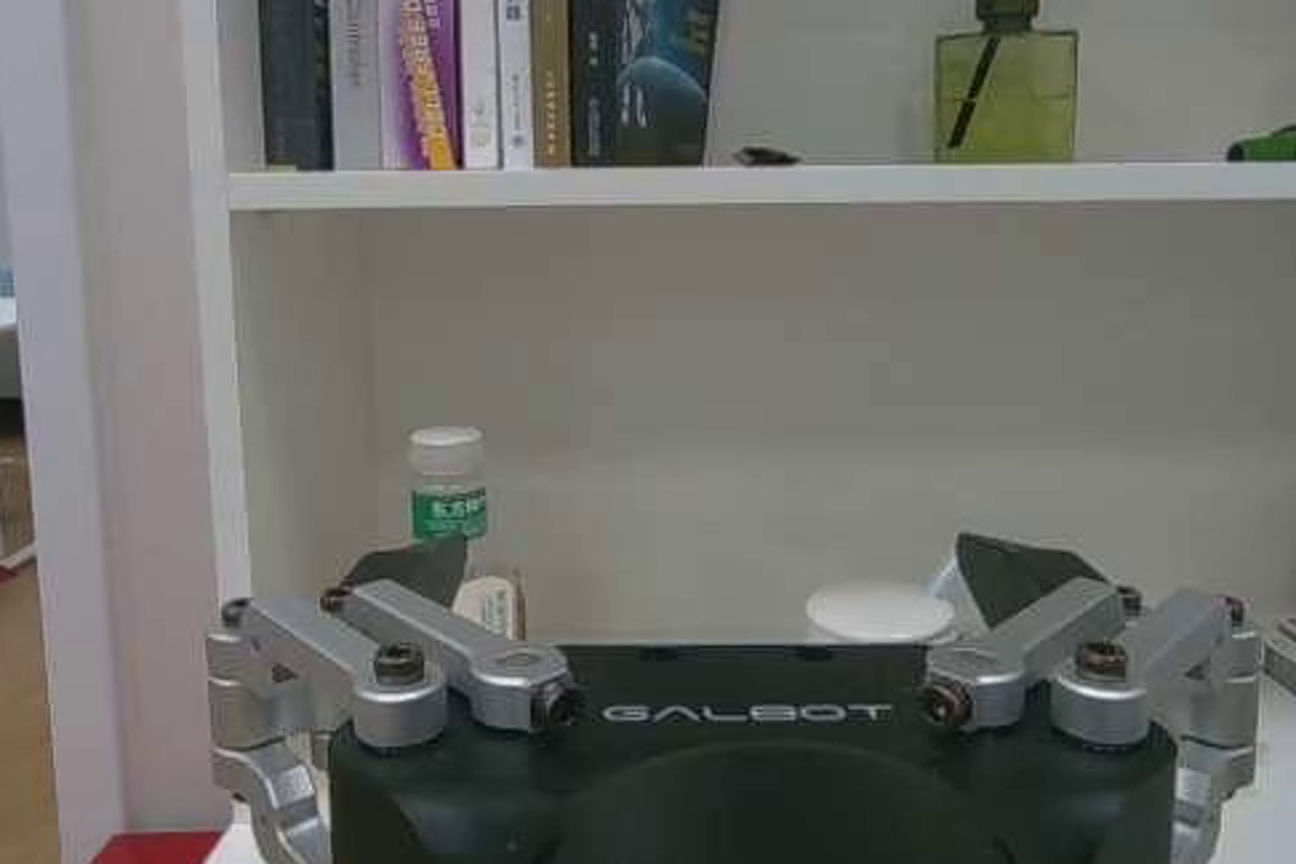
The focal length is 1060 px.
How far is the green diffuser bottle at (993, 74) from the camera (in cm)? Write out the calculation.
Real size ≈ 8.7 cm
Endpoints: (937, 74), (1076, 74)
Size in the image = 1076 - 937 = 139 px
Depth = focal length · real size / size in the image = 1060 · 8.7 / 139 = 66.3 cm
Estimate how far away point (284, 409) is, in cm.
59.7
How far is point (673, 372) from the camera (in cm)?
77.5
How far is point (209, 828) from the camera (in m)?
0.79
